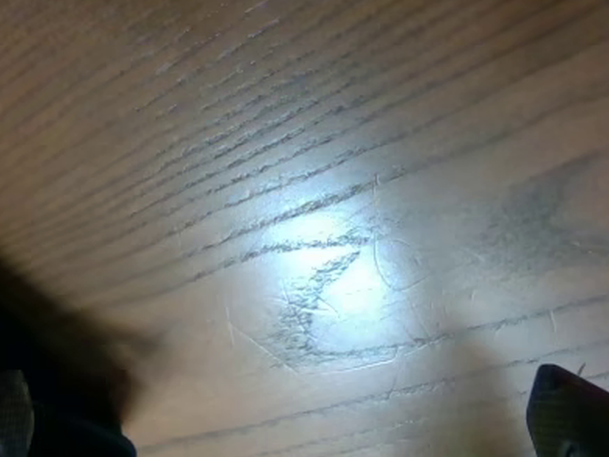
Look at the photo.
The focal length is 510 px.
Given pixel column 561, row 211 and pixel column 164, row 304, return the one closer to the camera. pixel column 561, row 211
Of pixel column 514, row 200 and pixel column 324, row 406, which has the smaller depth? pixel column 514, row 200
What's the distance from my viewpoint to pixel column 128, row 192 (inches)? Number only. 6.7
In this picture, how far from the camera is pixel column 542, row 339 (inches)? Number only. 7.5
Tell me how far into the scene pixel column 183, row 166 sits, measured from the camera. (Unit: inches) Number only. 6.5
How far are pixel column 183, row 166 and pixel column 514, row 200 from each other (inches)? Number only. 4.2
